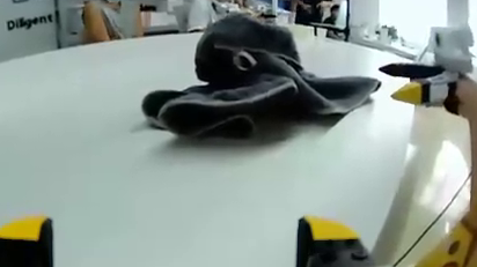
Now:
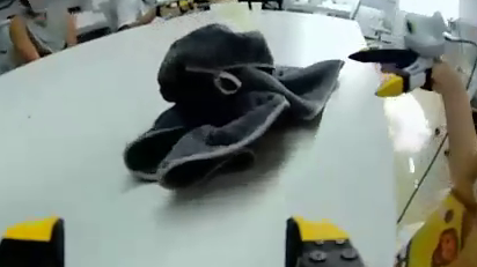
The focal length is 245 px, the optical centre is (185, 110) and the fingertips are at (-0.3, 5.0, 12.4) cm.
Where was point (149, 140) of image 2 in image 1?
[165, 93]
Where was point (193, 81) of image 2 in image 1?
[222, 62]
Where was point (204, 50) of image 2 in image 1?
[230, 31]
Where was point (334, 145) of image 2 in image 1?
[341, 145]
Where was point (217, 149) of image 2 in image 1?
[213, 101]
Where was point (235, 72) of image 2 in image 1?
[255, 54]
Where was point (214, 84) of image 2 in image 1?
[233, 62]
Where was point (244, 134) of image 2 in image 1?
[245, 97]
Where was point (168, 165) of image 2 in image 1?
[168, 104]
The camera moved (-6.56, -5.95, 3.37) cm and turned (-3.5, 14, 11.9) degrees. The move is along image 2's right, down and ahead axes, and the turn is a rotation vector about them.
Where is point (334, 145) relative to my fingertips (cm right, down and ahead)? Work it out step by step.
Match in image 1: (341, 145)
Lens distortion: significant, but it mostly cancels in the depth
Without the rotation = (341, 145) rotated by (3.5, -14, -11.9) degrees = (269, 104)
Disparity in x = 269 - 334 = -65 px
Pixels from centre = 269 - 185 = 84 px
Depth = (focal length * move right - pixels from centre * move ahead) / disparity = (245 * (-6.56) - 84 * 3.37) / (-65) = (-1607.2 - 283.08) / (-65) = -1890.28 / (-65) = 29.1 cm
Right of the camera ≈ 20.6 cm
Down from the camera ≈ 4.8 cm
Offset = (right, down, depth) - fingertips = (20.6, 4.8, 29.1) - (-0.3, 5.0, 12.4) = (20.9, -0.2, 16.7) cm
If I closed now, would that point be between the fingertips? no
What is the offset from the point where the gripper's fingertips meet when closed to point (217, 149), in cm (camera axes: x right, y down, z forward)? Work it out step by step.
Match in image 1: (213, 101)
Lens distortion: small
Without the rotation = (213, 101) rotated by (3.5, -14, -11.9) degrees = (149, 87)
Disparity in x = 149 - 217 = -68 px
Pixels from centre = 149 - 185 = -36 px
Depth = (focal length * move right - pixels from centre * move ahead) / disparity = (245 * (-6.56) - (-36) * 3.37) / (-68) = (-1607.2 - (-121.32)) / (-68) = -1485.88 / (-68) = 21.9 cm
Right of the camera = (x - centre x) * depth / focal length = (217 - 185) * 21.9 / 245 = 2.9 cm
Down from the camera = (y - centre y) * depth / focal length = (149 - 110) * 21.9 / 245 = 3.5 cm
Offset = (right, down, depth) - fingertips = (2.9, 3.5, 21.9) - (-0.3, 5.0, 12.4) = (3.2, -1.5, 9.5) cm
If I closed now, would that point be between the fingertips? no
